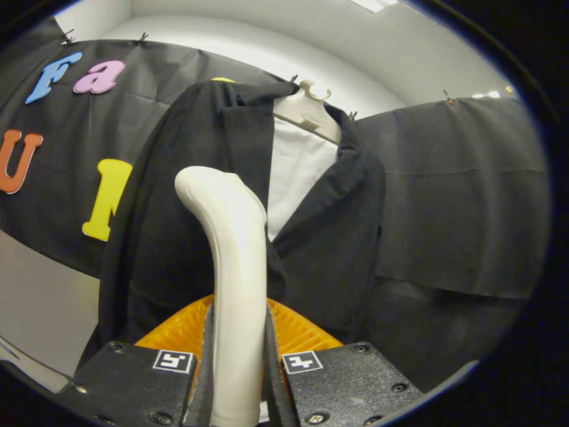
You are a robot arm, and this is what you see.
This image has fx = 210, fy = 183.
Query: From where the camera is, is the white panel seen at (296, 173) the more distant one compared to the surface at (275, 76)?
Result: no
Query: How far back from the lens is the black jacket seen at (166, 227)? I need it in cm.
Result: Approximately 19.2 centimeters.
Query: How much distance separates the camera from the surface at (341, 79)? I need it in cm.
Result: The surface at (341, 79) sits about 108.6 centimeters away.
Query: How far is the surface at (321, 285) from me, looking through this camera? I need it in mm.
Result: About 271 millimeters from the camera.
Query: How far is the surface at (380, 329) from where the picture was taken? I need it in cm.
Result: The surface at (380, 329) sits about 50.2 centimeters away.
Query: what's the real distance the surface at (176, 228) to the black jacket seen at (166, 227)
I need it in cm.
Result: Close to 1.1 centimeters.
